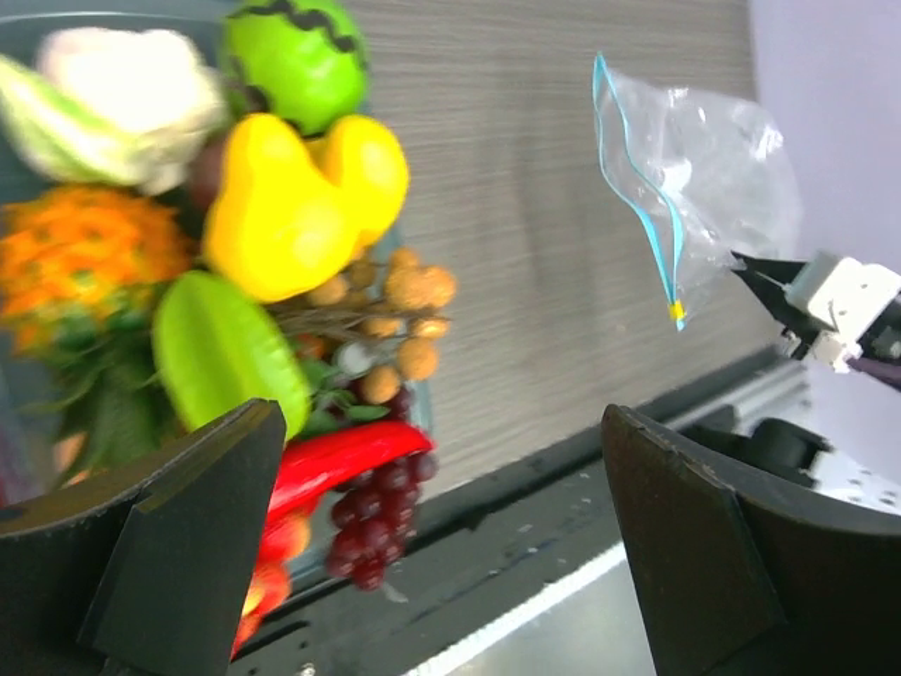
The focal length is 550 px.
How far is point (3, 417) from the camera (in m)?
0.278
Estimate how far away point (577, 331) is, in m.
0.600
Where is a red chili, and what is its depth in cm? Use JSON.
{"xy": [327, 461], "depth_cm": 30.7}
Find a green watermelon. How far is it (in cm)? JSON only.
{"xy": [292, 55], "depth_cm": 28.5}
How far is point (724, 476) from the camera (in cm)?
9.1
